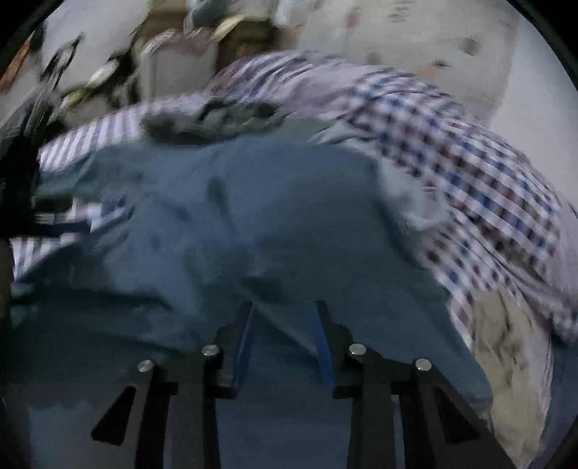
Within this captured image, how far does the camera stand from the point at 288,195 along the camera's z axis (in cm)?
20.0

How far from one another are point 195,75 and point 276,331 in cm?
131.7

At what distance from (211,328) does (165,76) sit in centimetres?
124.2

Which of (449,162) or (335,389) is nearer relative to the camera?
(335,389)

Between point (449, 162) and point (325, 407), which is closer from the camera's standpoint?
point (325, 407)

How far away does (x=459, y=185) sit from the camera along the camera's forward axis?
0.36 metres

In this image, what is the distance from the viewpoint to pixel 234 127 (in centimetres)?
42.7

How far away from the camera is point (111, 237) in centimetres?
21.1

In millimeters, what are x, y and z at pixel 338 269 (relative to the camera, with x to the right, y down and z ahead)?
(46, 17, 186)

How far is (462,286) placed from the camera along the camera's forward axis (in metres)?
0.28

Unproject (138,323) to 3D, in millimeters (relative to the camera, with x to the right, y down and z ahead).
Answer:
(-129, 64, 157)

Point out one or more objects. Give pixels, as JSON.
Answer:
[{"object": "beige cloth", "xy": [506, 343]}]

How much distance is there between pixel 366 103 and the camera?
0.41m

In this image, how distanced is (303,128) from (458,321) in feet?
1.58

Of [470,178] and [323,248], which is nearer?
[323,248]

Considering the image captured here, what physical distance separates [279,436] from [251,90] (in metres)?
0.82

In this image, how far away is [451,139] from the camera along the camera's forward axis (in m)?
0.34

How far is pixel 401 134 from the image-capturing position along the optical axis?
15.62 inches
